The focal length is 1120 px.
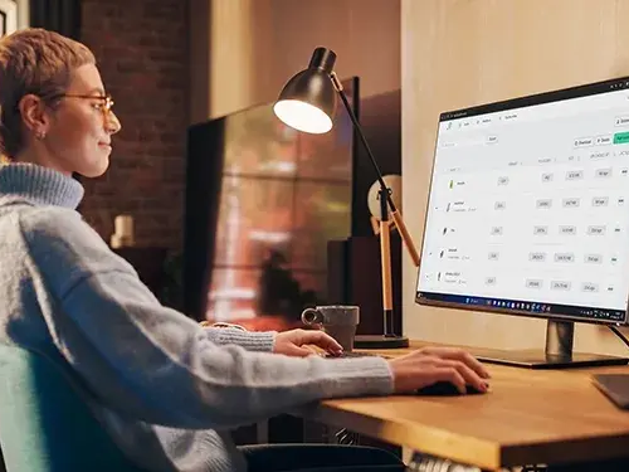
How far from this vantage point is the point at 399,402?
4.68ft

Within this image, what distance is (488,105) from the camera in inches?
79.1

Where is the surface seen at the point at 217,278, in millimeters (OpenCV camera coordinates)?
(-391, 171, 4491)

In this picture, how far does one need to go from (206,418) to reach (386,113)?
7.01ft

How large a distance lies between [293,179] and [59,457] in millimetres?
2299

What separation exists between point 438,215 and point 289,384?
81 cm

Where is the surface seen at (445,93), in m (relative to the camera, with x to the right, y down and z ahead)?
(0.30, -0.33, 2.58)

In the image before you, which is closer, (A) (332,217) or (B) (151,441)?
(B) (151,441)

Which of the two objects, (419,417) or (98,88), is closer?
(419,417)

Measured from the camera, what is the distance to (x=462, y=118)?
2087 millimetres

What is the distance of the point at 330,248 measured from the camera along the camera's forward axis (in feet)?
9.98

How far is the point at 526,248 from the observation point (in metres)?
1.89

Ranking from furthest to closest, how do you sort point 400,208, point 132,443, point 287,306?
1. point 287,306
2. point 400,208
3. point 132,443

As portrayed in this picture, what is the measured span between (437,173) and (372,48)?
1579 mm

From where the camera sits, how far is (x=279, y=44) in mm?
4283

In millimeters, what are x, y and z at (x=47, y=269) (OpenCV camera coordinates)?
(-337, 43, 1405)

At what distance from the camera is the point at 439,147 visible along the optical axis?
2146 mm

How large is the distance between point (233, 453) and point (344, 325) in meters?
0.38

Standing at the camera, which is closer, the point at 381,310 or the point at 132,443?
the point at 132,443

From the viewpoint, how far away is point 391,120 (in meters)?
3.38

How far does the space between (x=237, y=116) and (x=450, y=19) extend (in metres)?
1.70

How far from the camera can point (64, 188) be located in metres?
1.58

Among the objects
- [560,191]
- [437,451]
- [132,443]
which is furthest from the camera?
[560,191]
